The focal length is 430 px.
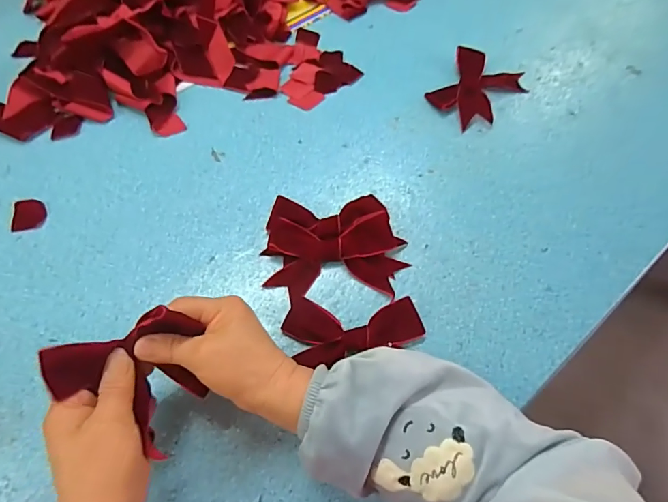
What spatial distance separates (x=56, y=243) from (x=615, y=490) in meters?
0.524

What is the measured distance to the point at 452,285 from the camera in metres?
0.436

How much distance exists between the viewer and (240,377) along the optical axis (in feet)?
1.014

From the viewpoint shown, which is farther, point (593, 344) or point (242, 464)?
point (593, 344)

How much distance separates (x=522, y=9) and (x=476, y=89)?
0.219 metres

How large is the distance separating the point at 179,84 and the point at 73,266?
0.269 m

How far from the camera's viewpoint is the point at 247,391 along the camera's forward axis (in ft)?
1.017

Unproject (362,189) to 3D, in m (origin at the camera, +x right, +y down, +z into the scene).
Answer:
(0.032, -0.071, 0.492)

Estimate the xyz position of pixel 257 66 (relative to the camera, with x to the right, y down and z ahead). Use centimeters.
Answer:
(-10.3, -24.7, 57.6)

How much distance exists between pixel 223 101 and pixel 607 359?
1.186 m

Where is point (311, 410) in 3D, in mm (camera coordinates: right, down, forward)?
(-16, 112, 304)

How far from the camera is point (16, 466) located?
350 mm

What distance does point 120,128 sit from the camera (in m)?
0.526

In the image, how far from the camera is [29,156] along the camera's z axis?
503 mm

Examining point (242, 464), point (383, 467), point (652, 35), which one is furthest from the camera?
point (652, 35)

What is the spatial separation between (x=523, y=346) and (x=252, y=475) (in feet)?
0.882

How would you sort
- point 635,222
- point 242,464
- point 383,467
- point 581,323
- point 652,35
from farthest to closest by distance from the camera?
1. point 652,35
2. point 635,222
3. point 581,323
4. point 242,464
5. point 383,467

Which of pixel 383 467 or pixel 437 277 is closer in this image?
pixel 383 467

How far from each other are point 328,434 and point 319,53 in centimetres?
49.6

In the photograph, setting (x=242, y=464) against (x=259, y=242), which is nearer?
(x=242, y=464)

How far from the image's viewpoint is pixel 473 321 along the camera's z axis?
417mm

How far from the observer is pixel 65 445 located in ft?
0.904

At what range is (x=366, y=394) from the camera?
298 millimetres
